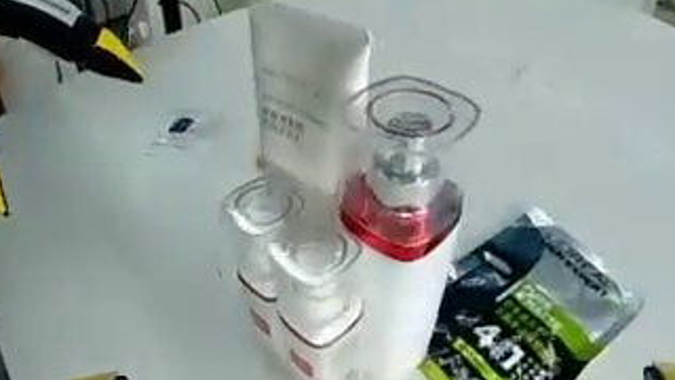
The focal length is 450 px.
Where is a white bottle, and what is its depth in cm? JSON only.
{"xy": [313, 258], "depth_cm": 15.1}
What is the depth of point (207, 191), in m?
0.341
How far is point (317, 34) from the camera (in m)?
0.143
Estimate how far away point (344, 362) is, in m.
0.187
